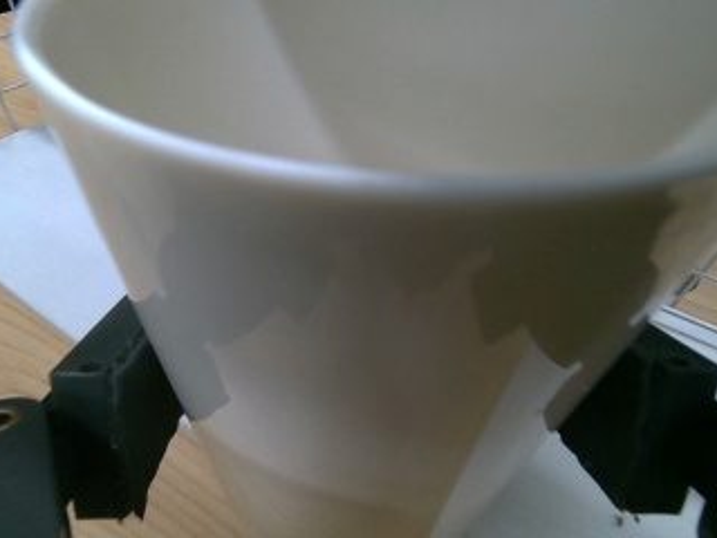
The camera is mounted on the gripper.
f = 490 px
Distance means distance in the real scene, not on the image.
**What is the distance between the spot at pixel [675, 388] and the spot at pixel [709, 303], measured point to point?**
217 mm

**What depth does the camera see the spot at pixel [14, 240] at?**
204 mm

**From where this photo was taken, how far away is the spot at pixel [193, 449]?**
166 mm

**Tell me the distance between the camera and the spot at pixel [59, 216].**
217 mm

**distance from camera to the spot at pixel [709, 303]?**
248 mm

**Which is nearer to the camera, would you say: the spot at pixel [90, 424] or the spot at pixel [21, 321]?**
the spot at pixel [90, 424]

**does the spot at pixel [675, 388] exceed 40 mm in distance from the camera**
yep

